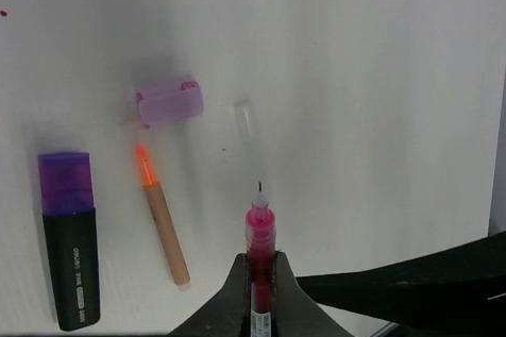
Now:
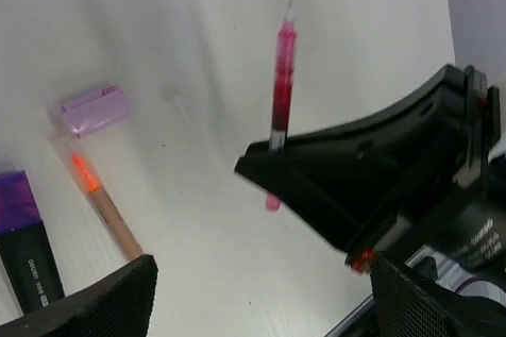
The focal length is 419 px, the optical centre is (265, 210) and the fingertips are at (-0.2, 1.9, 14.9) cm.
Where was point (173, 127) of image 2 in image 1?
[237, 135]
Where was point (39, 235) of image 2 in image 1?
[89, 224]
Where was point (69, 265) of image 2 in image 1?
[109, 259]
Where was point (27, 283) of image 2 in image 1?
[66, 272]
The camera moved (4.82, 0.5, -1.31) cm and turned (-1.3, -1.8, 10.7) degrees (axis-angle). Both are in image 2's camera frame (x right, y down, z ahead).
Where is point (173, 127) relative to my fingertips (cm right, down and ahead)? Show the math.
Match in image 1: (237, 135)
Lens distortion: small
With the camera's turn undone = (237, 135) rotated by (1.3, 1.8, -10.7) degrees = (236, 131)
Shift in x = 236 - 173 = 63 px
Pixels from centre = 236 - 265 = -29 px
Depth = (focal length * move right - pixels from centre * move ahead) / shift = (419 * 4.82 - (-29) * (-1.31)) / 63 = (2019.58 - 37.99) / 63 = 1981.59 / 63 = 31.5 cm
Right of the camera = (x - centre x) * depth / focal length = (173 - 265) * 31.5 / 419 = -6.9 cm
Down from the camera = (y - centre y) * depth / focal length = (127 - 210) * 31.5 / 419 = -6.2 cm
From the fingertips = (right, down, depth) - fingertips = (-6.9, -6.2, 31.5) - (-0.2, 1.9, 14.9) = (-6.7, -8.1, 16.6) cm
Is that point where the fingertips would close? no
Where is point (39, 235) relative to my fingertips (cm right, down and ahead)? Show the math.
Match in image 1: (89, 224)
Lens distortion: small
With the camera's turn undone = (89, 224) rotated by (1.3, 1.8, -10.7) degrees = (109, 245)
Shift in x = 109 - 39 = 70 px
Pixels from centre = 109 - 265 = -156 px
Depth = (focal length * move right - pixels from centre * move ahead) / shift = (419 * 4.82 - (-156) * (-1.31)) / 70 = (2019.58 - 204.36) / 70 = 1815.22 / 70 = 25.9 cm
Right of the camera ~ -14.1 cm
Down from the camera ~ 1.6 cm
From the fingertips = (right, down, depth) - fingertips = (-14.1, 1.6, 25.9) - (-0.2, 1.9, 14.9) = (-13.9, -0.3, 11.0) cm
Is that point where the fingertips would close? no
